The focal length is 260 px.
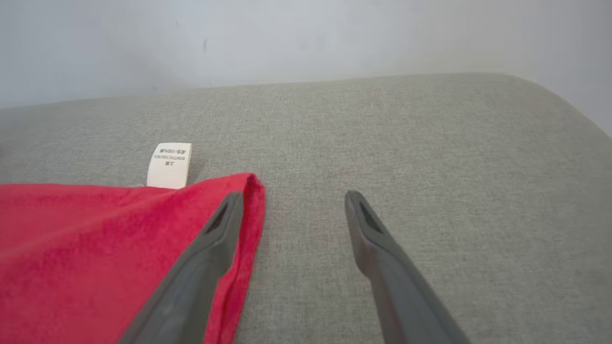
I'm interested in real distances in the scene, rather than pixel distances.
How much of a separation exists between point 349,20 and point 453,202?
1.010ft

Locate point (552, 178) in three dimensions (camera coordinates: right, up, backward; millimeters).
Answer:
(157, -4, -160)

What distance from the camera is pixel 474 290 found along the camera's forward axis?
114mm

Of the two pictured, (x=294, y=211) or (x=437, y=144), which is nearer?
(x=294, y=211)

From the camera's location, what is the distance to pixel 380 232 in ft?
0.274

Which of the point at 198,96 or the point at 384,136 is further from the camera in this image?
the point at 198,96

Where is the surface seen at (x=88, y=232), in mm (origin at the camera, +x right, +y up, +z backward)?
(-122, -33, -136)

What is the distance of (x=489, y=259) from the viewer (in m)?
0.124

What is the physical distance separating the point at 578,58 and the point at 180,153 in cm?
55.2

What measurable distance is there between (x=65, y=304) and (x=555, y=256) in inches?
9.72

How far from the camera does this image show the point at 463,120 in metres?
0.207

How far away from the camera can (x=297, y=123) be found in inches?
8.35

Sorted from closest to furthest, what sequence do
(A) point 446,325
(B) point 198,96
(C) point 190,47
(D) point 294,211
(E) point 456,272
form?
(A) point 446,325, (E) point 456,272, (D) point 294,211, (B) point 198,96, (C) point 190,47

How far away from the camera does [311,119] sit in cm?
21.6

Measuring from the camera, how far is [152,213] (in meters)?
0.145

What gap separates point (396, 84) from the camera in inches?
10.10

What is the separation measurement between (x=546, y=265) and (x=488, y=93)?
6.86 inches

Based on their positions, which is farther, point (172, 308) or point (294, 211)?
point (294, 211)

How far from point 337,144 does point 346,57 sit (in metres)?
0.254

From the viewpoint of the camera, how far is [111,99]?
0.948 ft

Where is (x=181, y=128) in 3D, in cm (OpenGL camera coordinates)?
(-10.7, 3.7, -22.0)

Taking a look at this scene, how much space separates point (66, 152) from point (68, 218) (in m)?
0.091

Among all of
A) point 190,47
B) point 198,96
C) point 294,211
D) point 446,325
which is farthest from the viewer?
point 190,47
